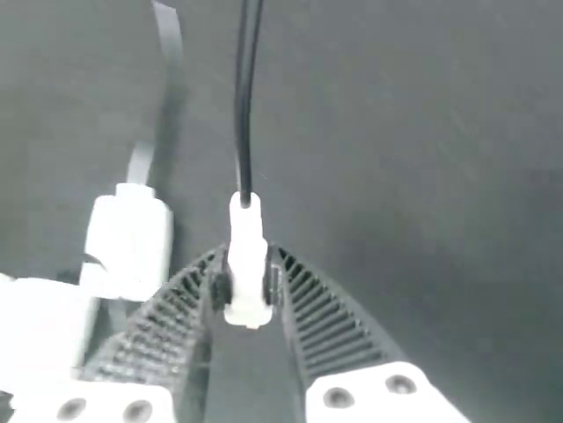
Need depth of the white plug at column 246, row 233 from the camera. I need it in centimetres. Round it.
12 centimetres
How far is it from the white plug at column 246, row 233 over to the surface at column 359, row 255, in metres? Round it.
0.09 metres
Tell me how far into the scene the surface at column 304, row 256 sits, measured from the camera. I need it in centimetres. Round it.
20 centimetres
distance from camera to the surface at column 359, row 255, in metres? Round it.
0.20 metres
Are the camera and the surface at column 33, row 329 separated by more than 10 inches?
no
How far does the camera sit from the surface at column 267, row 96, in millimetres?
233 millimetres
